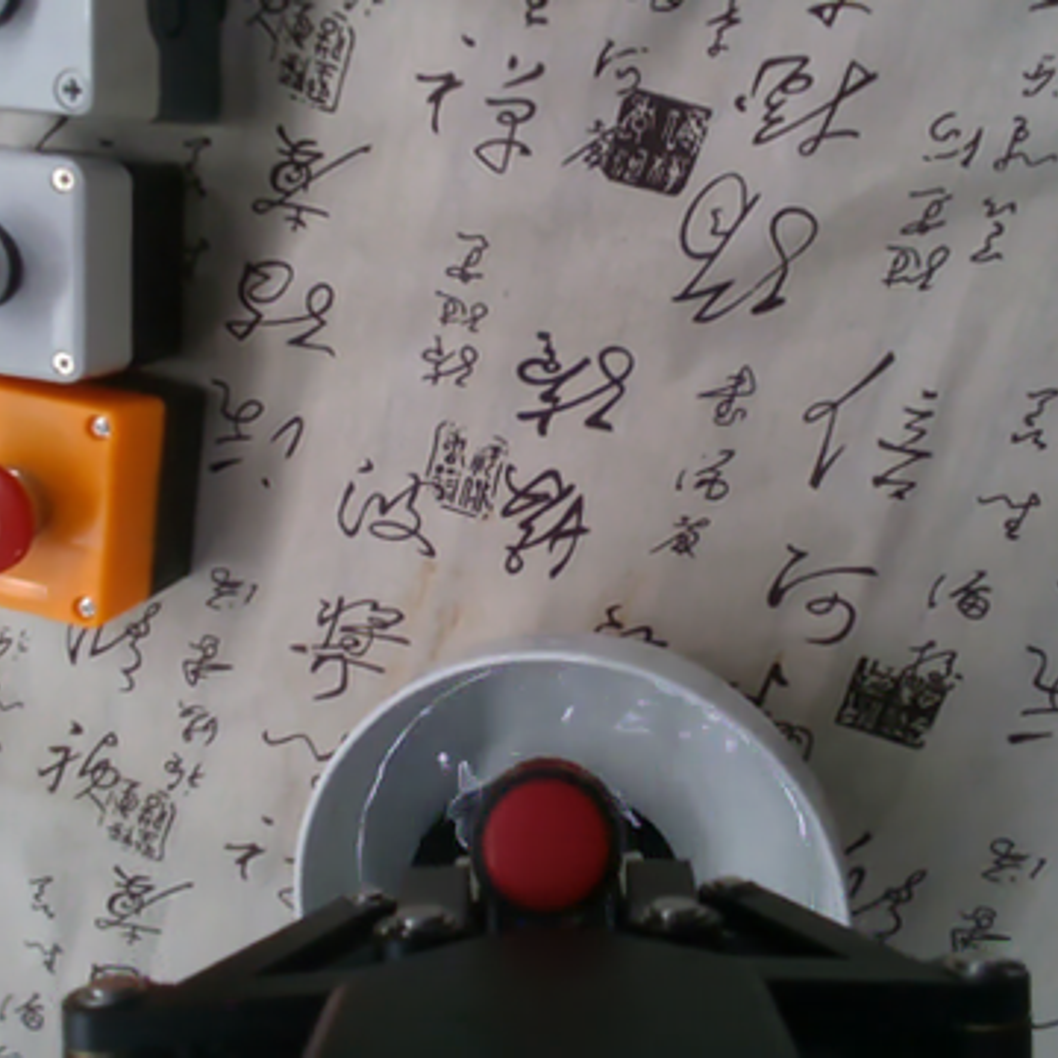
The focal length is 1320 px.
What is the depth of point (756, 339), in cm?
44.9
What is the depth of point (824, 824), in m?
0.399
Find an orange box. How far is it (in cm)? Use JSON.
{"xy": [54, 527], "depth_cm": 45.4}
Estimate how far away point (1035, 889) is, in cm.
47.3
